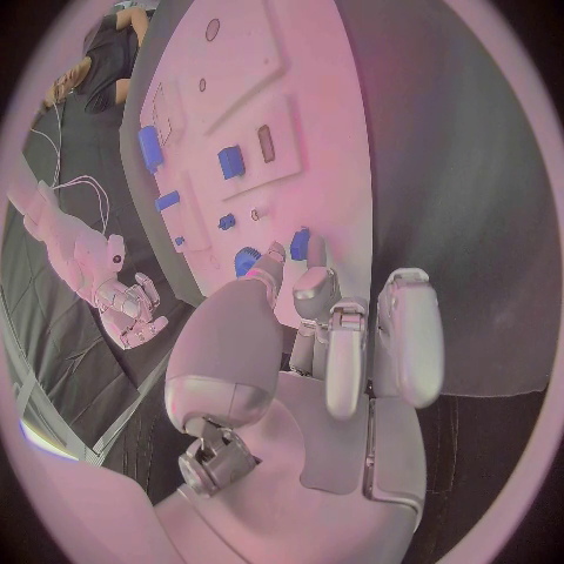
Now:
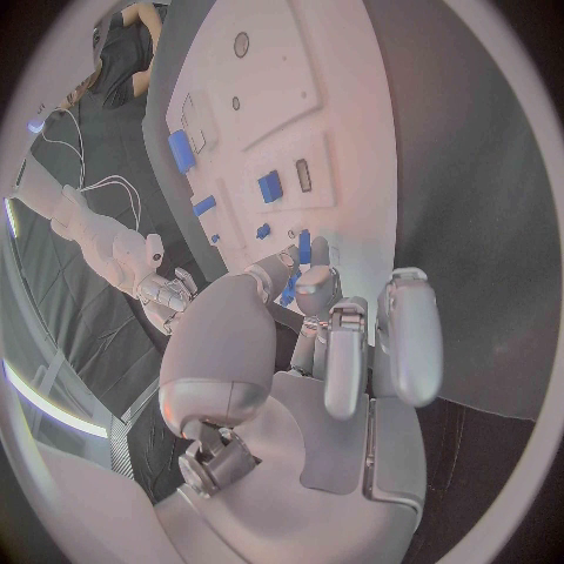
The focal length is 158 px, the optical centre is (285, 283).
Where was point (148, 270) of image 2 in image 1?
[108, 274]
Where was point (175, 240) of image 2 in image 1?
[147, 256]
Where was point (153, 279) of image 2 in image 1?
[114, 285]
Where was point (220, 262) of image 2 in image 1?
[187, 271]
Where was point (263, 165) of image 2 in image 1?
[226, 142]
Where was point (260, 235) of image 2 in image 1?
[223, 225]
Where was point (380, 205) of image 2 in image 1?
[350, 162]
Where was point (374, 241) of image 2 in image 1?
[347, 207]
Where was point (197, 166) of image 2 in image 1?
[165, 161]
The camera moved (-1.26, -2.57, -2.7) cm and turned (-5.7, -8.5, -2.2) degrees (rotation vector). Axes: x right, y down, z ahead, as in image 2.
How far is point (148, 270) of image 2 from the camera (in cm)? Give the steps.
Same point in image 1: (108, 274)
Lens distortion: too large to triangulate
Depth ≈ 26.0 cm
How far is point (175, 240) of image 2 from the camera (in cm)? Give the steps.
Same point in image 1: (147, 256)
Lens distortion: too large to triangulate
Depth ≈ 100.2 cm
